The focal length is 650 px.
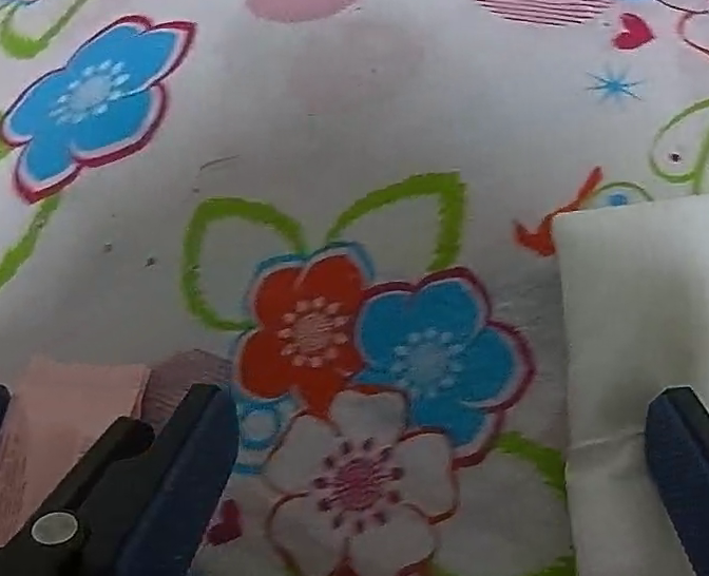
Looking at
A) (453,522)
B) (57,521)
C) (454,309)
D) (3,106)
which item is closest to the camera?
(57,521)

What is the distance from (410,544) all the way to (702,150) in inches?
4.93

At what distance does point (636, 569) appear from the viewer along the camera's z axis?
0.326ft

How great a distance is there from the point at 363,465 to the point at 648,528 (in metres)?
0.060

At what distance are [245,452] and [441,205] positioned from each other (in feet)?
0.255

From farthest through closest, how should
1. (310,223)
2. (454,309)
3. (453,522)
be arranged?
(310,223)
(454,309)
(453,522)

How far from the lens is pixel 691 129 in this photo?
0.523 feet

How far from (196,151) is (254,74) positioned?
3.6 cm

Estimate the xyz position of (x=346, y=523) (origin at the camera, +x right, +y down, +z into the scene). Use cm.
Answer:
(-0.3, 4.9, 12.9)

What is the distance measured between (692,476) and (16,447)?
0.481 feet

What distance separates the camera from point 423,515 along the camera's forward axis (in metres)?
0.127

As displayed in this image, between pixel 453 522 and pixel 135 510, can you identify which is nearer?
pixel 135 510

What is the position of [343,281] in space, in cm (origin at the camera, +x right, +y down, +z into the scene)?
(-0.3, -0.2, 15.9)

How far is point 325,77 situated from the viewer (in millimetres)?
200

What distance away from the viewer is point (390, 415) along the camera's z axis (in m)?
0.139

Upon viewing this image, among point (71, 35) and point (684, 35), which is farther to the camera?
point (71, 35)

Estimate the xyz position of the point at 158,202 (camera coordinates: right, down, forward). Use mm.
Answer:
(-59, -25, 188)

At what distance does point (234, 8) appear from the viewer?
0.234 m

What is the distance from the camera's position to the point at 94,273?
0.587 ft

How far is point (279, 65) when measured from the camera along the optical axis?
8.21 inches

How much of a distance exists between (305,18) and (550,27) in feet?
0.286

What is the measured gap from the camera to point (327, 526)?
0.130 m

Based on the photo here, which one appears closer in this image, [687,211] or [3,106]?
[687,211]
